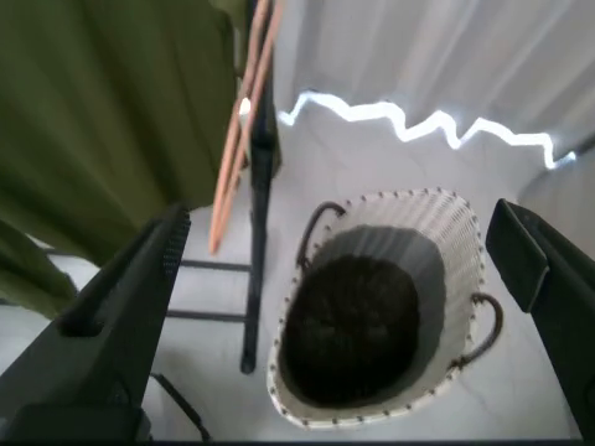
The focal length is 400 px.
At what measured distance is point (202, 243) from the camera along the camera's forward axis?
46.27 inches

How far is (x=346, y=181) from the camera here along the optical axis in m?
1.308

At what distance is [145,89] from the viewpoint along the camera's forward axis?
0.465m

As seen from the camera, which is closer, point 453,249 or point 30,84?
point 30,84

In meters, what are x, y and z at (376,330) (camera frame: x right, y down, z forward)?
(0.219, 0.296, 1.102)

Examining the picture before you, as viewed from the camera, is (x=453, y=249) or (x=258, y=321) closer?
(x=453, y=249)

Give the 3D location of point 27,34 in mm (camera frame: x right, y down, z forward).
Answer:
(-212, -149, 319)

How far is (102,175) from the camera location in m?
0.450

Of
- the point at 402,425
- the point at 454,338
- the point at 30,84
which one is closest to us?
the point at 30,84

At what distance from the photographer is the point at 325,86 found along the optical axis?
1.348 metres

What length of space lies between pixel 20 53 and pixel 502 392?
1256 millimetres

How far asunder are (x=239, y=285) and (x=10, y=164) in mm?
804

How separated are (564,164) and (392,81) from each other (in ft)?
2.055

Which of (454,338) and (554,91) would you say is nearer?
(454,338)

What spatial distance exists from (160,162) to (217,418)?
0.719m

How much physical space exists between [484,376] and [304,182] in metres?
0.774

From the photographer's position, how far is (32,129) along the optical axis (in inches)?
14.48

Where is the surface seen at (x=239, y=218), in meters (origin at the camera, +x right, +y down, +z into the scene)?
(-0.172, -0.014, 1.216)

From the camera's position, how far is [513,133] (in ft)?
4.631

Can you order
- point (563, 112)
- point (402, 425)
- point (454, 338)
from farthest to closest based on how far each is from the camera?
point (563, 112), point (402, 425), point (454, 338)

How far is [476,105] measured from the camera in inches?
50.68

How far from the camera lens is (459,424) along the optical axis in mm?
1043

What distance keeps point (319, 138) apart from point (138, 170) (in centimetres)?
92.1
